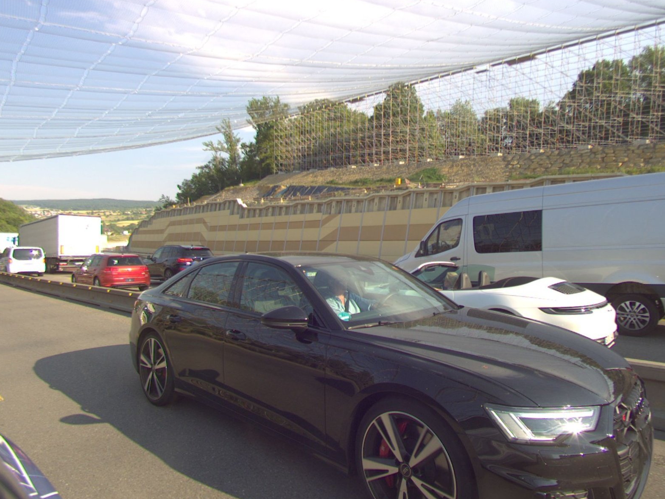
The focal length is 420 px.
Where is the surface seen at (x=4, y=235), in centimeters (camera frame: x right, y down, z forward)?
(-4102, -170, 5494)

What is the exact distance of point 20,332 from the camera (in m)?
8.24

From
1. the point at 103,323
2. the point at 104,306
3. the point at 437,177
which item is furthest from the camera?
the point at 437,177

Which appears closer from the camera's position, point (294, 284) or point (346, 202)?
point (294, 284)

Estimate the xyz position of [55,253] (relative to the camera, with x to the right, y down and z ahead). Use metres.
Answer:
(-19.06, 0.26, 30.10)

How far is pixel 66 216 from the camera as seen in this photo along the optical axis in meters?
30.1

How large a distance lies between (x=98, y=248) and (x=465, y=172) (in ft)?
205

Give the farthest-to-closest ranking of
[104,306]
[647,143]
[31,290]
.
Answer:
[647,143] → [31,290] → [104,306]

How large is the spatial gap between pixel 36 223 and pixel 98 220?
699cm

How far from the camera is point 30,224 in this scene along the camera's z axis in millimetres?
36662

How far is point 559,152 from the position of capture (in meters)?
67.1

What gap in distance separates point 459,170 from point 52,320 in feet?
250

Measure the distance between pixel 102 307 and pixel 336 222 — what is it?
6511cm

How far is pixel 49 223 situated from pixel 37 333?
1109 inches

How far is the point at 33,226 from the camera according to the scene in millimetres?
35497

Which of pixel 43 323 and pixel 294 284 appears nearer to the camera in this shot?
pixel 294 284

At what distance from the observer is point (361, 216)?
72.3 meters

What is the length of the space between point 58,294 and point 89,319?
634 centimetres

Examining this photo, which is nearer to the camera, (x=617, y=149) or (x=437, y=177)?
(x=617, y=149)

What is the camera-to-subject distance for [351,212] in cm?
7432

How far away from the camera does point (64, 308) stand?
11687mm

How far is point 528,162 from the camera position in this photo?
69.9 m

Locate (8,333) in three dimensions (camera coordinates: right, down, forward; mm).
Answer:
(-5915, 1500, 8032)
